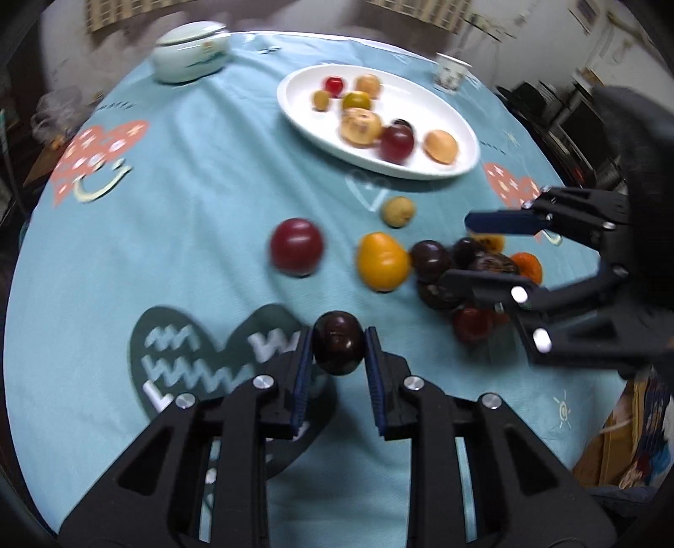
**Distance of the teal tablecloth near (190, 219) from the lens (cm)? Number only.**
17.7

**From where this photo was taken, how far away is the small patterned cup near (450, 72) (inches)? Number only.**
14.4

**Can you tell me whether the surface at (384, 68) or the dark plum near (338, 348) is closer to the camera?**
dark plum near (338, 348)

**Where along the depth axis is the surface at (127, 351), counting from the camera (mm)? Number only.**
127

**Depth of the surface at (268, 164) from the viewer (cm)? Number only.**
21.5

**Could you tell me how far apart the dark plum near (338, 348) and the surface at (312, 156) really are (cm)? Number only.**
19.3

